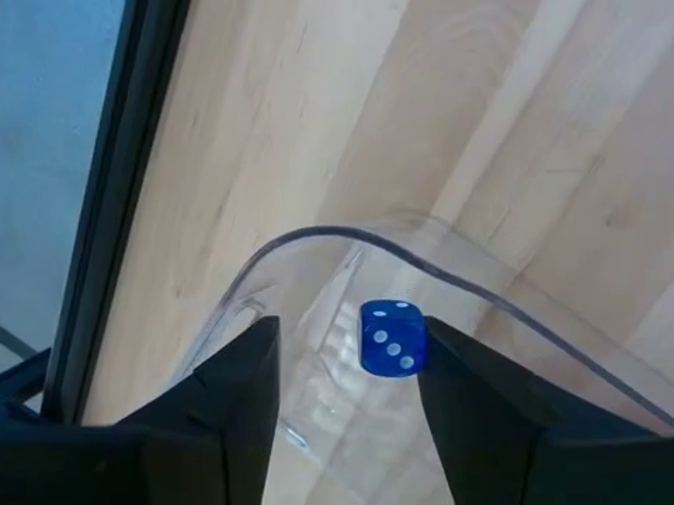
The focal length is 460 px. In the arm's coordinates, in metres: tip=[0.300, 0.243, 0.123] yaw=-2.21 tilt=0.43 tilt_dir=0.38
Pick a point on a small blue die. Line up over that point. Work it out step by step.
Small blue die: pixel (392, 338)
Going straight down, the gripper lands at: (409, 269)
Error right in the picture ~ 0.013 m (as if seen from straight overhead; perspective puts the point's pixel left of the landing spot)
Error up in the picture ~ 0.002 m
Picture right, in the arm's axes = (cos(yaw), sin(yaw)) = (cos(-2.21), sin(-2.21)) = (-0.597, -0.803)
Picture up, in the arm's axes = (-sin(yaw), cos(yaw)) = (0.803, -0.597)
Move = error right * picture right + error up * picture up = 0.013 * (-0.597, -0.803) + 0.002 * (0.803, -0.597) = (-0.006, -0.012) m
New position = tip + move = (0.300, 0.243) + (-0.006, -0.012) = (0.294, 0.231) m
Distance to move = sqrt((-0.006)**2 + (-0.012)**2) = 0.013 m
Lined up before the move (within 0.02 m)? 0.013 < 0.02, so yes
